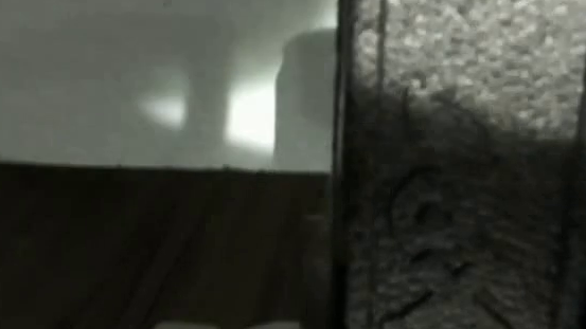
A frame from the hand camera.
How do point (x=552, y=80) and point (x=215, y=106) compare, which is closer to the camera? Between point (x=552, y=80) and point (x=215, y=106), the lens is nearest to point (x=552, y=80).
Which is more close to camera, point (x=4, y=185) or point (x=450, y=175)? Comparing point (x=4, y=185) with point (x=450, y=175), the nearer to the camera is point (x=450, y=175).
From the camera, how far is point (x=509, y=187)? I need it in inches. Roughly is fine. Along the camera's viewing axis, point (x=509, y=187) is 6 inches out.
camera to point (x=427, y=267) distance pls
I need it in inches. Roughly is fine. The depth at point (x=427, y=267) is 6 inches.
